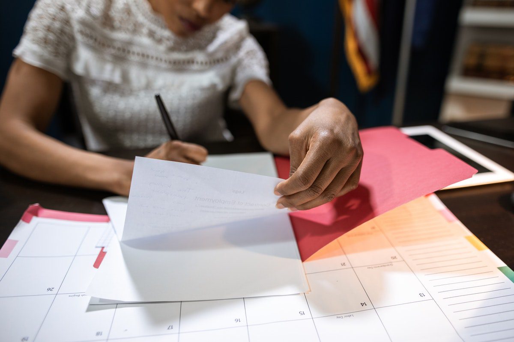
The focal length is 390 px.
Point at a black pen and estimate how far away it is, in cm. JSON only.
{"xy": [166, 119], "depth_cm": 59.8}
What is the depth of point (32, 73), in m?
0.68
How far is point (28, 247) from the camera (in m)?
0.47
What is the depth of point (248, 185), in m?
0.45
